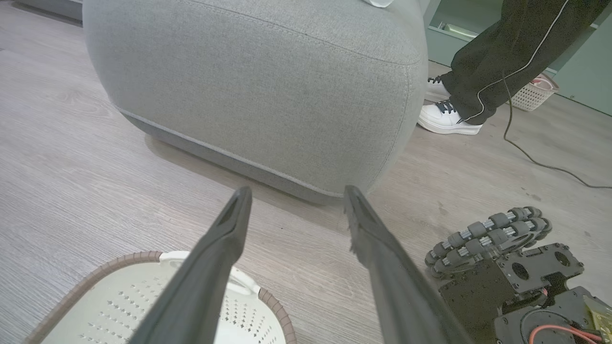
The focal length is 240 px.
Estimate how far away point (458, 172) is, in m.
0.711
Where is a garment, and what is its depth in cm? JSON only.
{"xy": [557, 19], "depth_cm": 53.6}
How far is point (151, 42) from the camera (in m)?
0.327
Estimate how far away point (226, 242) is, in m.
0.091
